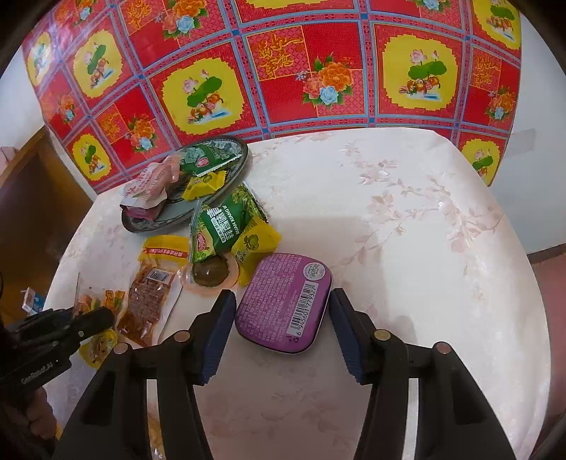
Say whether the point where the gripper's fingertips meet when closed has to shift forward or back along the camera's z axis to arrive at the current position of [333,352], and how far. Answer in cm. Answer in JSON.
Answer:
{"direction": "back", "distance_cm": 2.3}

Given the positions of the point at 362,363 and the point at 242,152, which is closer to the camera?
the point at 362,363

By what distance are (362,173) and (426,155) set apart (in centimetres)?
8.4

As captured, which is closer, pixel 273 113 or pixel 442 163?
pixel 442 163

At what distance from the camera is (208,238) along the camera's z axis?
5.53 inches

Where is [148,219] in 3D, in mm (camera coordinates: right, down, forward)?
(-148, -20, 204)

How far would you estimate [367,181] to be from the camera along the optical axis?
17.6 centimetres

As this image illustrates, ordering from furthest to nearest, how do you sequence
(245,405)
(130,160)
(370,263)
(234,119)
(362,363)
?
1. (130,160)
2. (234,119)
3. (370,263)
4. (245,405)
5. (362,363)

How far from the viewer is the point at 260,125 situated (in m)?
0.27

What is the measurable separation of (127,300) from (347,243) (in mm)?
188

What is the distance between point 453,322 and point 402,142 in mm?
198

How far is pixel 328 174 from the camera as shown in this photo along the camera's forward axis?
194mm

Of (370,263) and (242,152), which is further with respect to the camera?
(242,152)

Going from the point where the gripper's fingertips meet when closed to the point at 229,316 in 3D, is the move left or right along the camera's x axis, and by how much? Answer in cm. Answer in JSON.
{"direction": "left", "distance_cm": 2.9}

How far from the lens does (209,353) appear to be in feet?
0.24

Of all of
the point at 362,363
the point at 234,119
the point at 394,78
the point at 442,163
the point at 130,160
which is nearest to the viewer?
the point at 362,363

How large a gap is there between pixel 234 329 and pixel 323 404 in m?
0.07

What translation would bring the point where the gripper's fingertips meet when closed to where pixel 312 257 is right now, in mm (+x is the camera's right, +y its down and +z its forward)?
(19, -23, 18)

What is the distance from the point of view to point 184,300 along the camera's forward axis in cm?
14.6

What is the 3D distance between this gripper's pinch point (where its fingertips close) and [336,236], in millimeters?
56

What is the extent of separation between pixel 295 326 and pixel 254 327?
22 millimetres

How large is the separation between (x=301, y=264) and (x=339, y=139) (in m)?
0.17

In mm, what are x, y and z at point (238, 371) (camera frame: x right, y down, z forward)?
(-27, 79, 109)

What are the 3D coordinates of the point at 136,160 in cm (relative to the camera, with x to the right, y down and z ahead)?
(-27.0, -14.0, 31.3)

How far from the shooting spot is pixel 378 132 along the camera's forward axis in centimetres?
22.6

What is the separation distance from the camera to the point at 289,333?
10.0 cm

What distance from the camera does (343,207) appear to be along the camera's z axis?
0.544ft
